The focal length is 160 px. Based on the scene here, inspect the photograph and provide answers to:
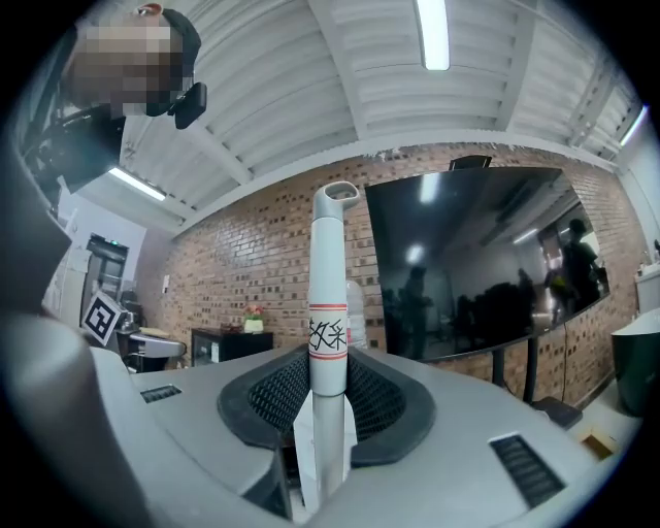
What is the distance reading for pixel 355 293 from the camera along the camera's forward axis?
0.632 metres

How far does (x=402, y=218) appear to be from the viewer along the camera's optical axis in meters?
0.566

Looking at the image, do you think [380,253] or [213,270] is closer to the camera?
[380,253]

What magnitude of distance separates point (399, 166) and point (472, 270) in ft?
3.500

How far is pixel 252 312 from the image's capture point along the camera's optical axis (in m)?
1.017

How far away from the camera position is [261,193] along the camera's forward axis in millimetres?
1567

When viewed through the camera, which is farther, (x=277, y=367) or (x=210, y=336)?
(x=210, y=336)

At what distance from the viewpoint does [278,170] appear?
5.217 feet

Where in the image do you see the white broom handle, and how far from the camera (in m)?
(328, 309), 0.083 m

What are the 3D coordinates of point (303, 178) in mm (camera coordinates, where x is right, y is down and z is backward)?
(-256, -821, -1406)

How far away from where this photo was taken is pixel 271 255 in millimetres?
1249

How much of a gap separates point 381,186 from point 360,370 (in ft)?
2.375

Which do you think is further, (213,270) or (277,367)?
(213,270)

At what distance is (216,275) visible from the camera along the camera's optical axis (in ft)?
4.761

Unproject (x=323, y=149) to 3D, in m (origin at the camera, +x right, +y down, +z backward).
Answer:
(-0.079, -1.356, -1.616)

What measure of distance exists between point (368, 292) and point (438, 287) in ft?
1.599

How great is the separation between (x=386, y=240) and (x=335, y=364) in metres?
0.545

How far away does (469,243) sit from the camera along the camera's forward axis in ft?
1.468
